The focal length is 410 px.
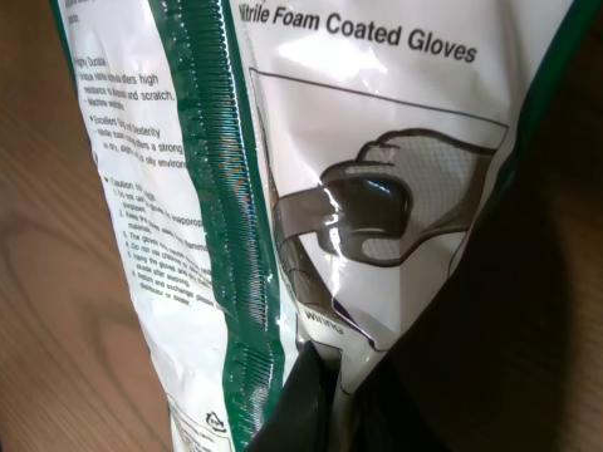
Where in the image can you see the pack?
(364,150)

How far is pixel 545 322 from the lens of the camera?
141mm

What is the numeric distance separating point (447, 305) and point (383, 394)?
0.102m

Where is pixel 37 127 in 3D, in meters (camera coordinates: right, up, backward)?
(-0.174, 0.065, -0.282)

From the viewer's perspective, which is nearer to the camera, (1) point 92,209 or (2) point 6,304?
(1) point 92,209

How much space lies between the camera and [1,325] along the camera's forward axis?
318 millimetres

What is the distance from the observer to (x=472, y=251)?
0.501 ft

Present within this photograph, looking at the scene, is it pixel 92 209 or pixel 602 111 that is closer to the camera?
pixel 602 111

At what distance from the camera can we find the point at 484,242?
0.150 meters

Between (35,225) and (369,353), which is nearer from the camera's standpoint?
(369,353)

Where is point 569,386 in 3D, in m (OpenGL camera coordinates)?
(0.096, -0.058, -0.138)

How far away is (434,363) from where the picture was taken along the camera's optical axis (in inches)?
6.37

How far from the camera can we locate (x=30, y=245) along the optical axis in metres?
0.294

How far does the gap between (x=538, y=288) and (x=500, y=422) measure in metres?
0.055

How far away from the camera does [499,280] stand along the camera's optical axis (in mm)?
148

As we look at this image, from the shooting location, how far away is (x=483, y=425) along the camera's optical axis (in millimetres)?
154

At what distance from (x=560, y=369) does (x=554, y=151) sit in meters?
0.079

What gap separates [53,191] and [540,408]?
298 mm
